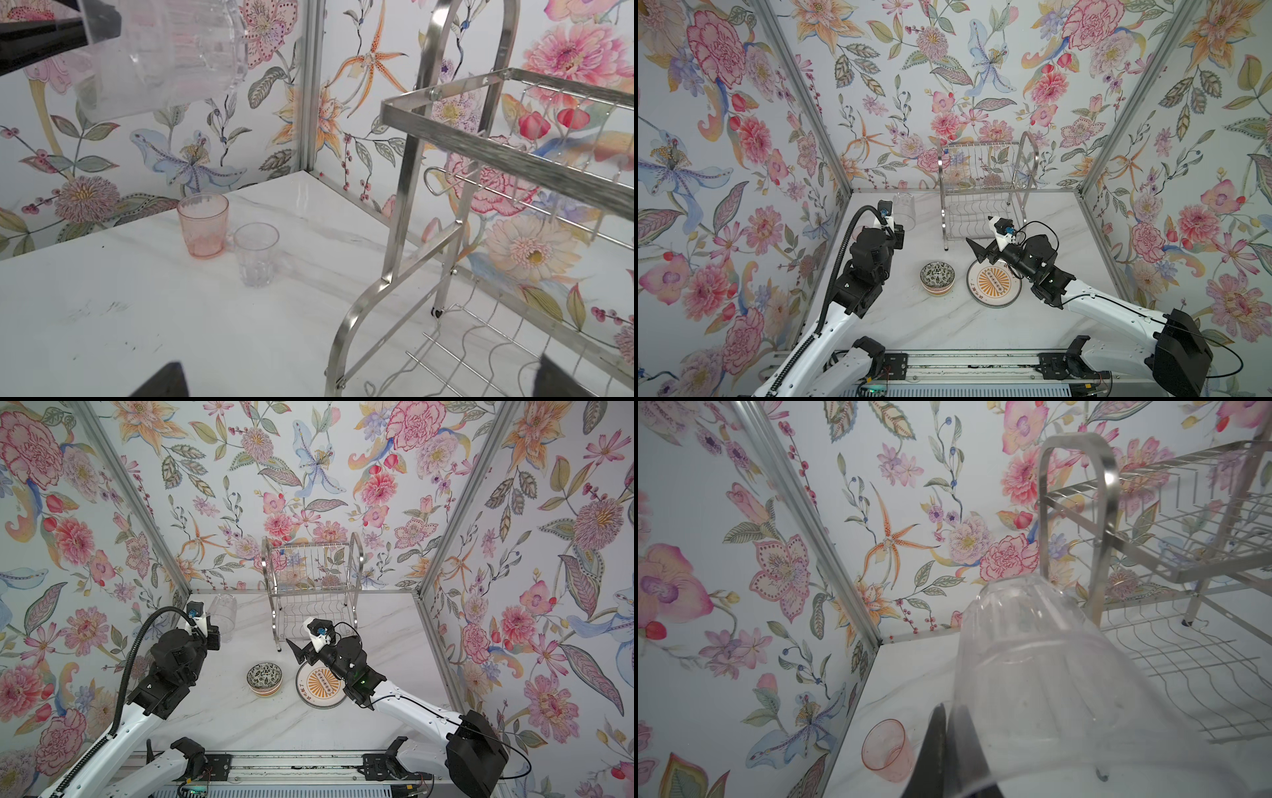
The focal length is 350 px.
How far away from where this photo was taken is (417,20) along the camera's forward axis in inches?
23.25

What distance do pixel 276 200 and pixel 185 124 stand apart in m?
0.220

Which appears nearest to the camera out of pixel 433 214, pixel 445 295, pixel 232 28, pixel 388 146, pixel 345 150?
pixel 232 28

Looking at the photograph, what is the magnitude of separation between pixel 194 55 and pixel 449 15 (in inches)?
6.82

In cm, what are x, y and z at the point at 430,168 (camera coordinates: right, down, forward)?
(21.4, -5.5, 64.0)

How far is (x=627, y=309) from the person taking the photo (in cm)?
45.3

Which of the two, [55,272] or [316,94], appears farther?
[316,94]

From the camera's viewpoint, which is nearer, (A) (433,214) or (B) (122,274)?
(B) (122,274)

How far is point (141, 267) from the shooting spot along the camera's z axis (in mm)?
567

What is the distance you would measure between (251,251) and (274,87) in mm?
399

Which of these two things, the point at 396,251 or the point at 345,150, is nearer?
the point at 396,251

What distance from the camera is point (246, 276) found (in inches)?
21.40

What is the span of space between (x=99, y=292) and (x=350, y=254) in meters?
0.364

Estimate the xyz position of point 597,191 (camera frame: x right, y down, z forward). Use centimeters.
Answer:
(12.0, -0.3, 13.8)

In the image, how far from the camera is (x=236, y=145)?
796 mm

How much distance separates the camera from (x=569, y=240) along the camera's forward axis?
19.34 inches

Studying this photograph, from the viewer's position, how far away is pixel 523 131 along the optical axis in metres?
0.505

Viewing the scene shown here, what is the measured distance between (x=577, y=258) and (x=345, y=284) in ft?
1.150

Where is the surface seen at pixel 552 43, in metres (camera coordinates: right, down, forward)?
(0.325, -0.199, 0.443)

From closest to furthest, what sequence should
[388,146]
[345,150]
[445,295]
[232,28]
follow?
[232,28], [445,295], [388,146], [345,150]

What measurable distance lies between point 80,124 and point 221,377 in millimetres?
441

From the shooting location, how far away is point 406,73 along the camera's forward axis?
638 millimetres

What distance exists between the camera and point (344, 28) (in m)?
0.719
